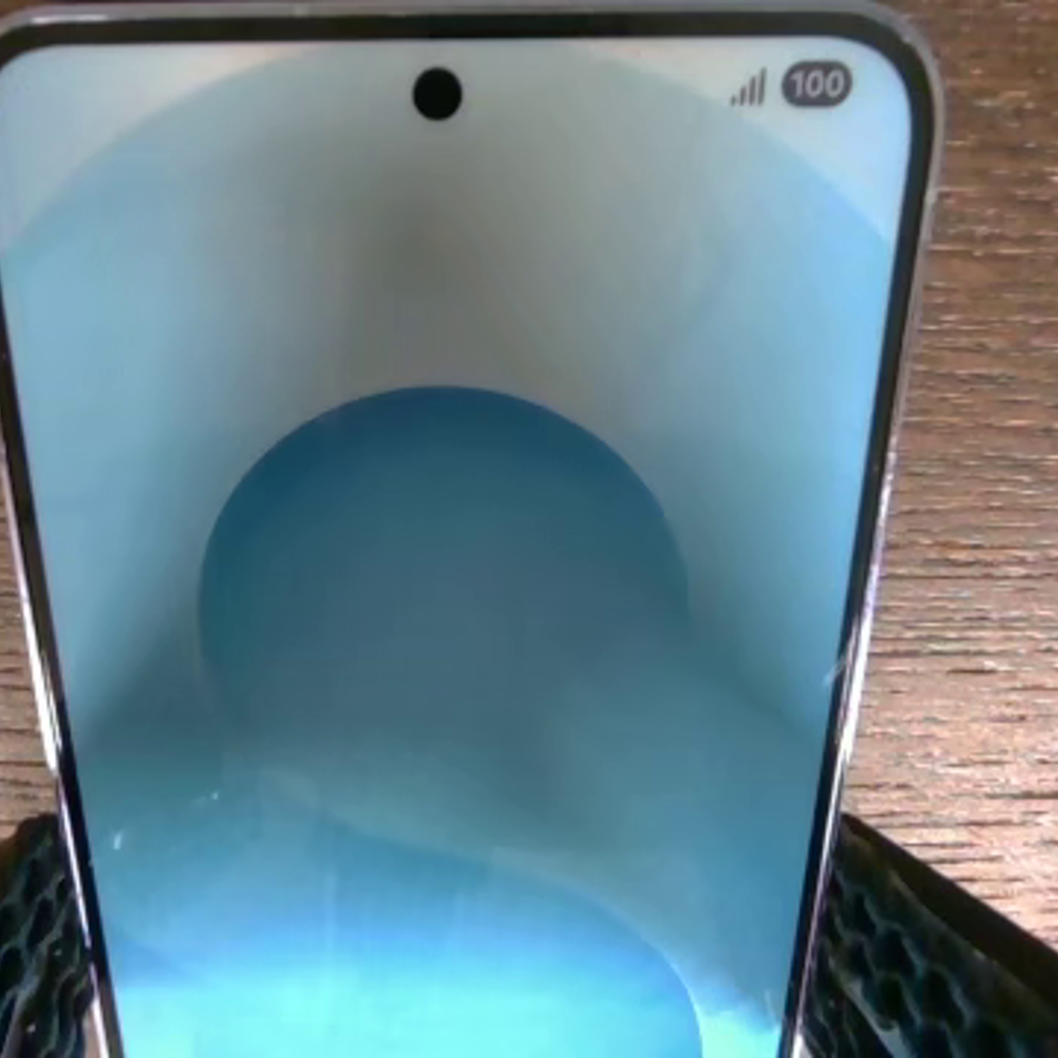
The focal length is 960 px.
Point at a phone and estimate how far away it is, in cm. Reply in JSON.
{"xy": [448, 274], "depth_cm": 7.0}
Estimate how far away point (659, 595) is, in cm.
7.9
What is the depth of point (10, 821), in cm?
9.8
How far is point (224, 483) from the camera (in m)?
0.076
